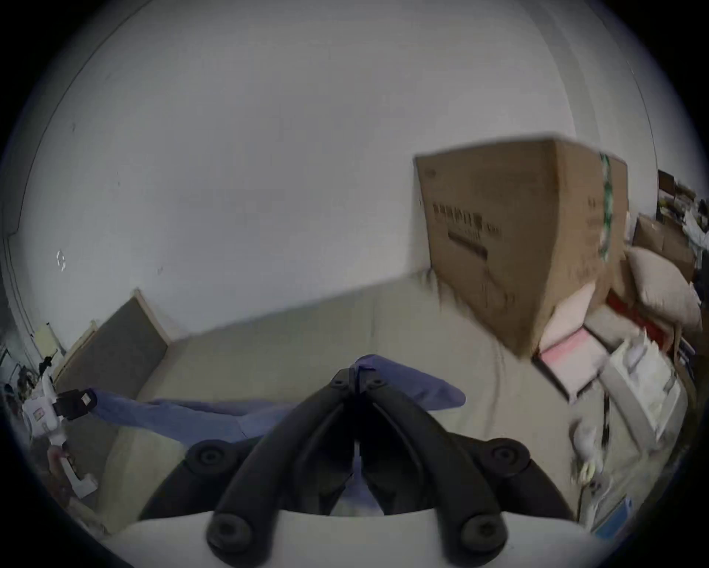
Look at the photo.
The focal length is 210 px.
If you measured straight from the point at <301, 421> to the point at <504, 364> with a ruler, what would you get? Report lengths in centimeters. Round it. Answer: That's roughly 52 cm.
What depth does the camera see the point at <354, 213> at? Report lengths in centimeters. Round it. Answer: Around 78 cm.
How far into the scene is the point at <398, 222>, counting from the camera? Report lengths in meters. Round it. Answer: Roughly 0.81 m from the viewpoint.
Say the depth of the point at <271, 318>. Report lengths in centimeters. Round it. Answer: The camera is 86 cm from the point at <271, 318>.
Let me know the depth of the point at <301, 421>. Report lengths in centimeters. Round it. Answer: 6 cm from the camera.
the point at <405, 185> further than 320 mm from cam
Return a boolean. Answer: true
